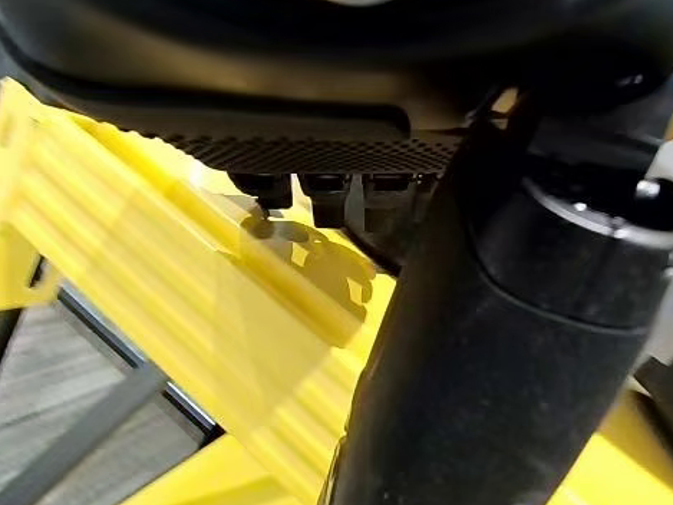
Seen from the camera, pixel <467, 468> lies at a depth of 63 millimeters.
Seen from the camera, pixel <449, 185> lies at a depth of 60 millimeters.
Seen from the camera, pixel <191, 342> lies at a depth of 150 millimeters.
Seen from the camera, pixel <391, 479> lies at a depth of 69 millimeters.
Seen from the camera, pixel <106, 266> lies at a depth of 164 millimeters.
